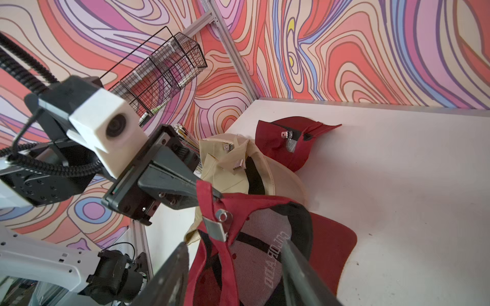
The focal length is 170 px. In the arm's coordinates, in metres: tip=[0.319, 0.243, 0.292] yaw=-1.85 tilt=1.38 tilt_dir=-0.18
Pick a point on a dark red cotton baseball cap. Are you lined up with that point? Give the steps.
Dark red cotton baseball cap: pixel (284, 137)
Where the gripper would land if lowered straight down: below the image
Offset right in the image ≈ 0.037 m
Offset up in the image ≈ 0.374 m
Image right, in the arm's axes = (cos(yaw), sin(yaw)) = (cos(-1.85), sin(-1.85)) = (-0.276, -0.961)
Image up, in the arm's axes = (-sin(yaw), cos(yaw)) = (0.961, -0.276)
Move = offset right × image right + offset up × image up = 0.037 × (-0.276, -0.961) + 0.374 × (0.961, -0.276) = (0.349, -0.139) m
New position = tip + move = (0.319, 0.243) + (0.349, -0.139) = (0.668, 0.104) m
Distance to move = √(0.349² + (-0.139)²) = 0.376 m
Lined up (within 0.02 m)? 0.376 ≥ 0.02, so no
